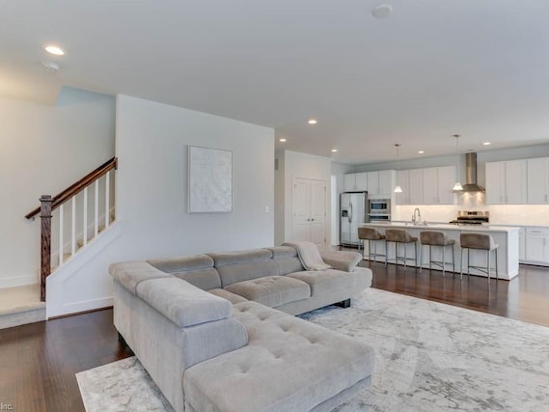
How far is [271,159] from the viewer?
5494 mm

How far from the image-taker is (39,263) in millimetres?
4288

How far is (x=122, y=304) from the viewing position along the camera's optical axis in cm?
269

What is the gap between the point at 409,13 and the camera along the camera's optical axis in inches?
85.7

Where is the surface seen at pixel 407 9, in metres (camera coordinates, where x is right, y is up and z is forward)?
(0.95, 1.40, 2.12)

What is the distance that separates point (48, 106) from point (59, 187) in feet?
3.72

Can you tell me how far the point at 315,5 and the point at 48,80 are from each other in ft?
10.3

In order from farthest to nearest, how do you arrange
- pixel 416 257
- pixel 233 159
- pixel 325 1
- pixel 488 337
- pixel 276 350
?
1. pixel 416 257
2. pixel 233 159
3. pixel 488 337
4. pixel 325 1
5. pixel 276 350

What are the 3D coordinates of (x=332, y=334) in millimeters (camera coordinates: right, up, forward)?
(370, -815, 1920)

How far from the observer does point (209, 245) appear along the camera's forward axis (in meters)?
4.75

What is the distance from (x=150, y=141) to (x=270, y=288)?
8.51 feet

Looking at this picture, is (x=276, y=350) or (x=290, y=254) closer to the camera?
(x=276, y=350)

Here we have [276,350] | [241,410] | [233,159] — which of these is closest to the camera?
[241,410]

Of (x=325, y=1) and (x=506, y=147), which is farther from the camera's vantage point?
(x=506, y=147)

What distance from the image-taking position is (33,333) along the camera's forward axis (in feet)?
10.1

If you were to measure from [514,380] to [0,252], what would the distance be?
5660mm

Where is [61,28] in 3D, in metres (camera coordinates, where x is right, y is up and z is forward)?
(-1.70, 1.42, 2.49)

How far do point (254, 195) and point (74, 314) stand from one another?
2.94 m

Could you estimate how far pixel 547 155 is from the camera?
262 inches

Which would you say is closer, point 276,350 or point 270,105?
point 276,350

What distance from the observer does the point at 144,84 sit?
3584mm

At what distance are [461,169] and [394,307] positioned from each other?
5843 millimetres

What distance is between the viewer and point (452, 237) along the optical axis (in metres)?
5.93
